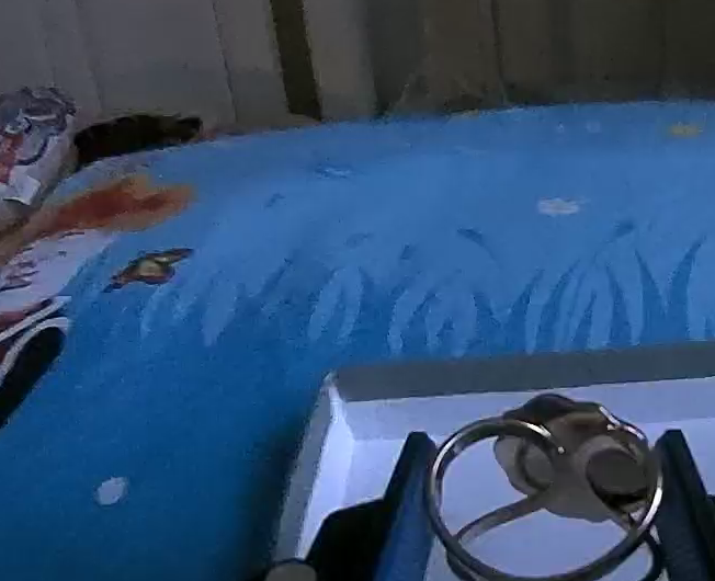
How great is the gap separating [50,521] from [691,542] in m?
0.228

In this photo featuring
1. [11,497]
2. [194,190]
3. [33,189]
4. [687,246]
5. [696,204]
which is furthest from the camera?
[33,189]

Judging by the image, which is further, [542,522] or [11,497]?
[11,497]

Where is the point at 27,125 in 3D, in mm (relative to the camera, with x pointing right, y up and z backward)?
(-399, 184, -714)

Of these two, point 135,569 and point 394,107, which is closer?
point 135,569

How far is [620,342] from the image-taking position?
0.236 meters

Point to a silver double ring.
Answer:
(549, 512)

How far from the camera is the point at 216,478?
0.229 metres

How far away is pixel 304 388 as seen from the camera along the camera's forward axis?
25.5 centimetres

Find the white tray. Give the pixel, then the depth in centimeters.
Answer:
(660, 372), 18.7 centimeters

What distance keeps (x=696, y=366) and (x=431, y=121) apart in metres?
0.282

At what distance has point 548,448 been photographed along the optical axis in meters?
0.116

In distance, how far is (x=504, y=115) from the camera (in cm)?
41.4

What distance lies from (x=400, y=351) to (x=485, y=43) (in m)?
0.660

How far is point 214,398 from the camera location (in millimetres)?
262

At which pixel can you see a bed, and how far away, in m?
(440, 246), 0.313 m

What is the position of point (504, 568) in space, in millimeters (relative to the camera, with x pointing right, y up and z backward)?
(37, -76, -171)

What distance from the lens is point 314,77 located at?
0.886 meters

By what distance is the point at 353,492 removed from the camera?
203mm

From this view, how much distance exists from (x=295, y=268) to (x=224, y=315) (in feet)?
0.135
